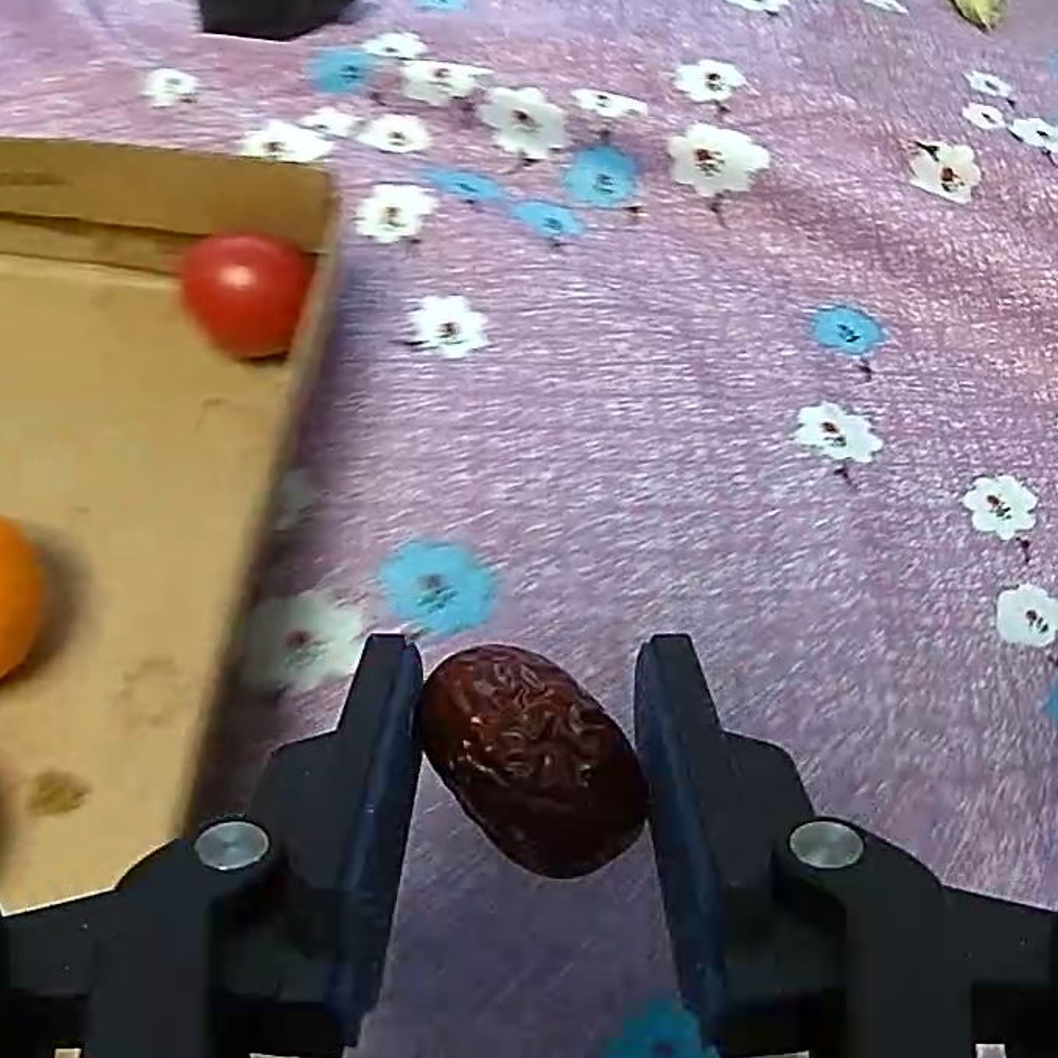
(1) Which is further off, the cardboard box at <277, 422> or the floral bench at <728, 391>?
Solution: the floral bench
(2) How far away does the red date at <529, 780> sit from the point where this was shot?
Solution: 10.4 cm
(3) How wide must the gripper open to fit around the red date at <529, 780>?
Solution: 2.1 cm
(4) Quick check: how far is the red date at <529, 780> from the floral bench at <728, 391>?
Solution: 14.3 cm
